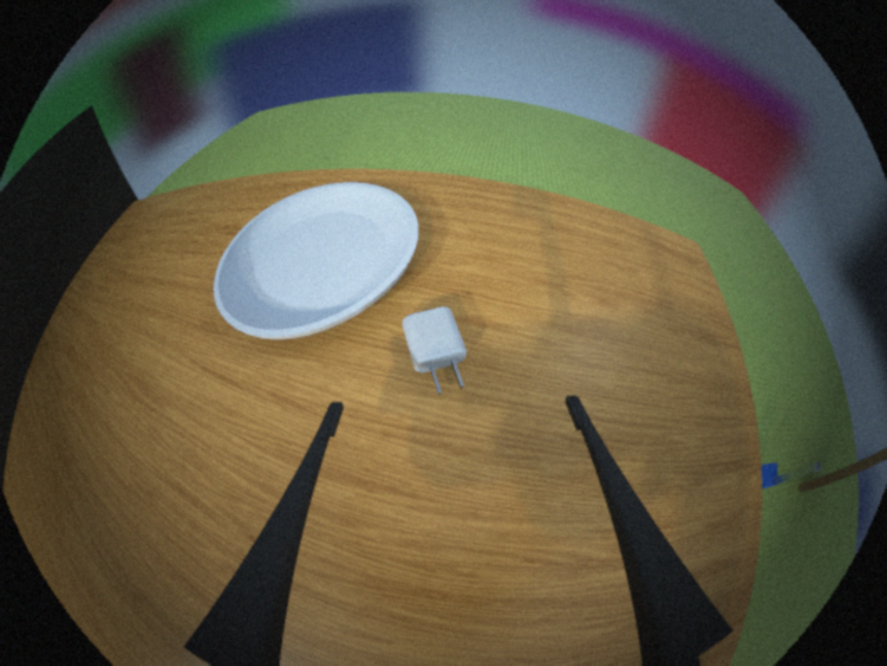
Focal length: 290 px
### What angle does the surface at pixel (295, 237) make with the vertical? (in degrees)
90

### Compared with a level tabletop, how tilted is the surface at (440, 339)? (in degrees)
0

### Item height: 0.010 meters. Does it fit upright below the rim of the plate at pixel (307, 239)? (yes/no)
yes

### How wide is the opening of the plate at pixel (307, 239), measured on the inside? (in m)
0.167

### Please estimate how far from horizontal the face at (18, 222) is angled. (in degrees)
90

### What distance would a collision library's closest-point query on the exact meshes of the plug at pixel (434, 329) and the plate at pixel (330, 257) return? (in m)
0.022

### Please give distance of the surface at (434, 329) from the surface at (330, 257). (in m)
0.117

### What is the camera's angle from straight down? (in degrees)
31

